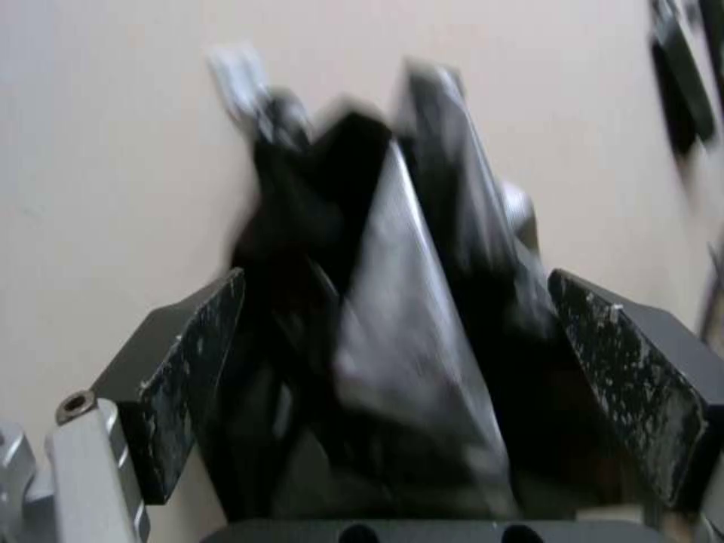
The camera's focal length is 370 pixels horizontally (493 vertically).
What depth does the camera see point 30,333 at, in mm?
229 mm
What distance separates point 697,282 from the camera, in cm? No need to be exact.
108 cm
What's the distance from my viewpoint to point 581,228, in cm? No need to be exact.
70 cm
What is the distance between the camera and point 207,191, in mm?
304 mm
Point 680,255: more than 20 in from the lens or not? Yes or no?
yes
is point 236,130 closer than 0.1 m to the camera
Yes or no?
no
